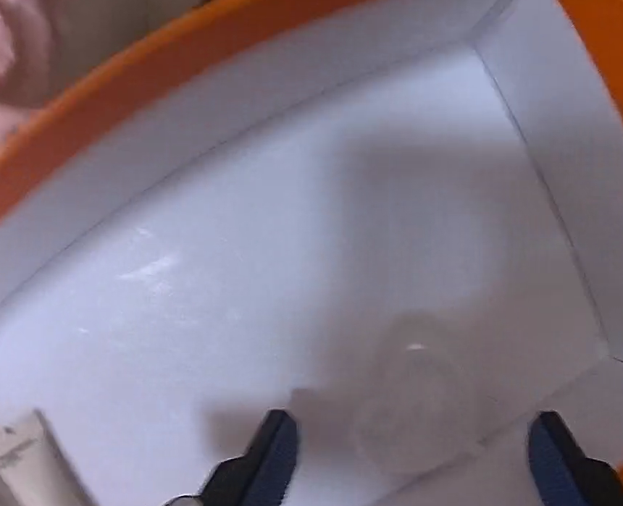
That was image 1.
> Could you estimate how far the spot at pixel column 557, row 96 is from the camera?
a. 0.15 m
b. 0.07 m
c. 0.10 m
c
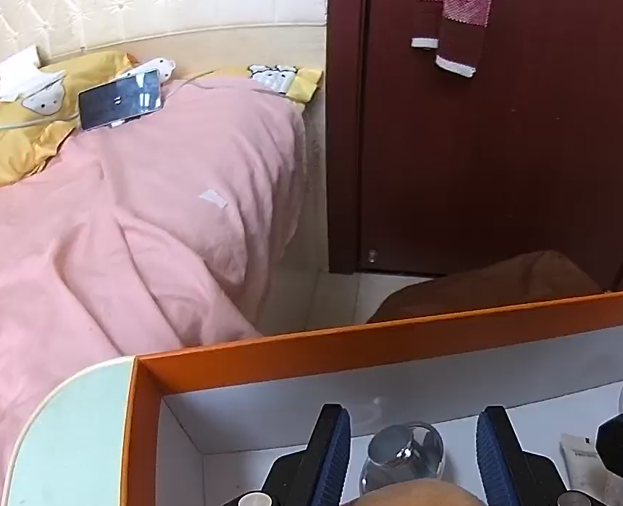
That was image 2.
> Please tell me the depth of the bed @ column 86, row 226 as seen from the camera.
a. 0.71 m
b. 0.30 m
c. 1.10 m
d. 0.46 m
d
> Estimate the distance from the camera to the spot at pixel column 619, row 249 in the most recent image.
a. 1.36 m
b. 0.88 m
b
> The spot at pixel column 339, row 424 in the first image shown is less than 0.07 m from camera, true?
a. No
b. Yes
a
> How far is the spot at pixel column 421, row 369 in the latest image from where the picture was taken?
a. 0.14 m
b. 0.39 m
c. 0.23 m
a
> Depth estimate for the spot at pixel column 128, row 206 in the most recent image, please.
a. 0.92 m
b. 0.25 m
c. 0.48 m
c
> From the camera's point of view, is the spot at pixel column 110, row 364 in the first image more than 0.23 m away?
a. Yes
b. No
b
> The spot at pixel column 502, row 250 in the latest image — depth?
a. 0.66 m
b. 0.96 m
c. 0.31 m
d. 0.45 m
b
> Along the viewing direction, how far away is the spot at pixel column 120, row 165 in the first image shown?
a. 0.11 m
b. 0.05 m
a
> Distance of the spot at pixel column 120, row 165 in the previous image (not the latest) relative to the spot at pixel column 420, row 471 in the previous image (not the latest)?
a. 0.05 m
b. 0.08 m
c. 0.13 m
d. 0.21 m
c
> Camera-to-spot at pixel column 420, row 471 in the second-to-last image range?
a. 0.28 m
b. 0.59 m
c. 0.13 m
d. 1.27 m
c
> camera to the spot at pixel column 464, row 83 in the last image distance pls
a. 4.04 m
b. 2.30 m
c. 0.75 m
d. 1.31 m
c
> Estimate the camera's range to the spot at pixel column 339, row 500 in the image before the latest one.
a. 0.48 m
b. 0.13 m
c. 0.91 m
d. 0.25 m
b
